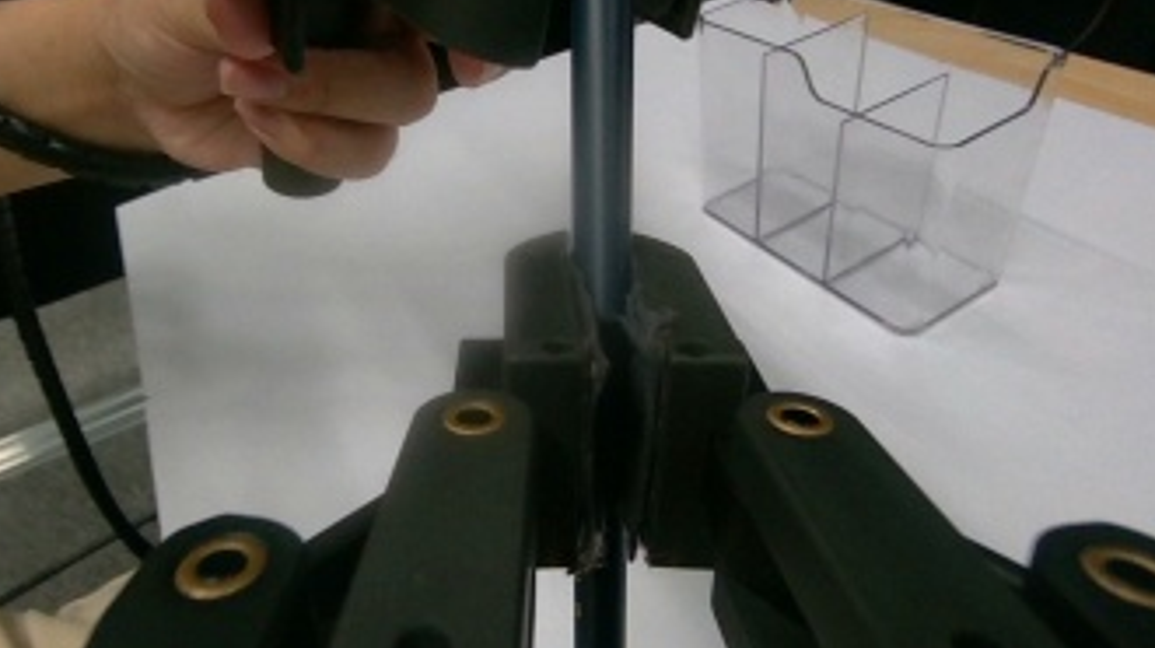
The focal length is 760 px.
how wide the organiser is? Roughly 130 millimetres.
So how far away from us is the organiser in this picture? Roughly 290 millimetres.
